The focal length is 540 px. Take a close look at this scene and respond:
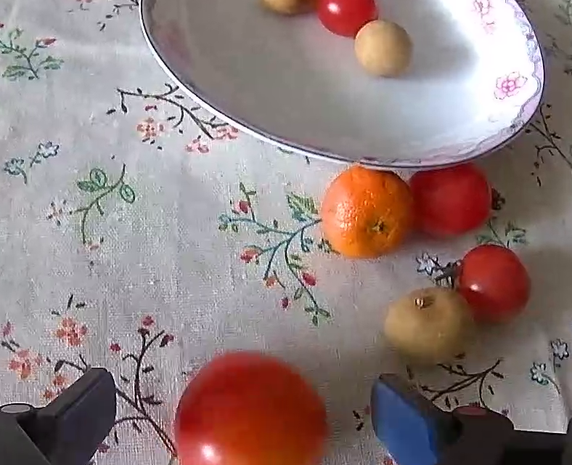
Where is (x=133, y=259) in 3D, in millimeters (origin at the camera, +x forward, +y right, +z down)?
(188, -54, 9)

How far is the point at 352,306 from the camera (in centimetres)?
19.3

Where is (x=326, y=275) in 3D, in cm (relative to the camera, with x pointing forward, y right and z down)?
(19.7, 1.5, 1.6)

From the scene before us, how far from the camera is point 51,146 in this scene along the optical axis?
0.206m

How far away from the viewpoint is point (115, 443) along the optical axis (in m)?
0.156

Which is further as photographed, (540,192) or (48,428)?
(540,192)

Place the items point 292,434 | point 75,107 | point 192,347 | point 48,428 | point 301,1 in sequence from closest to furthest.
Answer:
1. point 48,428
2. point 292,434
3. point 192,347
4. point 75,107
5. point 301,1

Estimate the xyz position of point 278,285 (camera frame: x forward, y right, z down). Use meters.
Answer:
(0.193, -0.003, 0.019)

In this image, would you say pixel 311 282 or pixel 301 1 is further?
pixel 301 1

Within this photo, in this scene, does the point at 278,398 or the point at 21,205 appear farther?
the point at 21,205

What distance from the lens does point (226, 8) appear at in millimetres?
244

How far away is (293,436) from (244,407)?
14 millimetres

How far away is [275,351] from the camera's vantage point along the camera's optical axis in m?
0.181

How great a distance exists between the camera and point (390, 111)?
0.228 meters

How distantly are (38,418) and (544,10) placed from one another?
34.4cm

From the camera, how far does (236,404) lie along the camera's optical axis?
0.417ft

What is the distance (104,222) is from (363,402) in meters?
0.112

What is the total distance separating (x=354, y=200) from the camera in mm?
182

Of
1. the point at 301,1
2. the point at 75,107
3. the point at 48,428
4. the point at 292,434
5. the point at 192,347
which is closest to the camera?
the point at 48,428

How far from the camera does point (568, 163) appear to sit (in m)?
0.239

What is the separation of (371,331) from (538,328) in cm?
7.1

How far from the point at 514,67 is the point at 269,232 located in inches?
5.49

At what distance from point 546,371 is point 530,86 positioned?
11.9 centimetres
